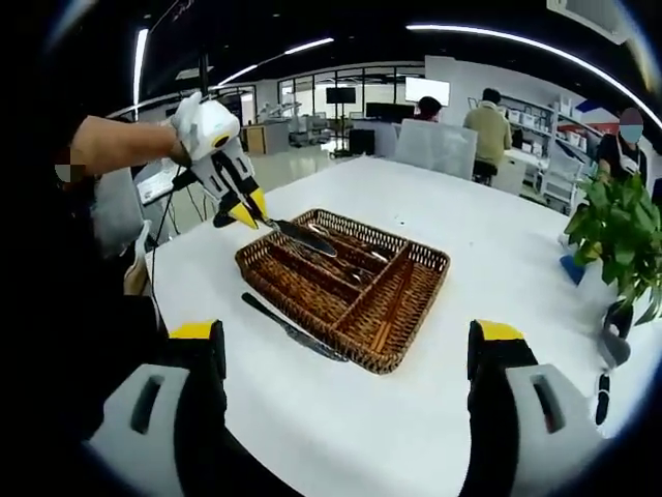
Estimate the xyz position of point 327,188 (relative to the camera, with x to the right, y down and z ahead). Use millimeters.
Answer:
(-56, -159, 814)

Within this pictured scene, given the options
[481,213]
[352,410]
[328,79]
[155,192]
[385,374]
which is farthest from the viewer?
[328,79]

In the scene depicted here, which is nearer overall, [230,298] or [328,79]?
[230,298]

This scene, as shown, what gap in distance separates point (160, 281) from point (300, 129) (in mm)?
5424

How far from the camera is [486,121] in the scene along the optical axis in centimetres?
165.9

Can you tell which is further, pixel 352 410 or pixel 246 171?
pixel 246 171

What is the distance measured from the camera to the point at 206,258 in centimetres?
46.3

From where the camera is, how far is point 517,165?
1964 millimetres

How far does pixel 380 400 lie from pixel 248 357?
197mm

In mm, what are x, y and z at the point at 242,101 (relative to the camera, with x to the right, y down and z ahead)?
(-2894, -3744, 5085)

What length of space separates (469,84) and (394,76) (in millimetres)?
1974

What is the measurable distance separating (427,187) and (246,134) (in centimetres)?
518.1

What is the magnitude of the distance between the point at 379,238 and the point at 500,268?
0.306 metres

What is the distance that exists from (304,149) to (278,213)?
4894mm

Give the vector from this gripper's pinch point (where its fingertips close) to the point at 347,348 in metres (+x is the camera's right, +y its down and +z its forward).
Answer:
(-0.005, 0.102, 0.137)

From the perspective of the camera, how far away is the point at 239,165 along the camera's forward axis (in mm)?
277

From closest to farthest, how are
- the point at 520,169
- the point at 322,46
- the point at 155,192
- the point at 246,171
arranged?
the point at 246,171 < the point at 155,192 < the point at 520,169 < the point at 322,46

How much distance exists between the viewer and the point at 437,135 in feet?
3.365

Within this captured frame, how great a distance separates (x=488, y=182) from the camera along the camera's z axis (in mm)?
2111

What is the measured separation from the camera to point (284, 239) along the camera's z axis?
1.663 feet

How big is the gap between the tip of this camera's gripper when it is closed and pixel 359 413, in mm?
189

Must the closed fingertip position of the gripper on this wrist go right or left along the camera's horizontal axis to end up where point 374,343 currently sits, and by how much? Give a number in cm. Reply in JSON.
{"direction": "right", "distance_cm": 3.6}

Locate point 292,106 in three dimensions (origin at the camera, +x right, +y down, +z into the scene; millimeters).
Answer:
(-1308, -3262, 4964)

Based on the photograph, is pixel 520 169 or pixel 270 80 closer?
pixel 520 169

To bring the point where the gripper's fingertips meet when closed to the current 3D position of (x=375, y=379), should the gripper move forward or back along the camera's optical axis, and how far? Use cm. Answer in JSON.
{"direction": "forward", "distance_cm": 11.8}

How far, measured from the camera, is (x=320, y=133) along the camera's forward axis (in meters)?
5.268

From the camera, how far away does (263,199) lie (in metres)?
0.303
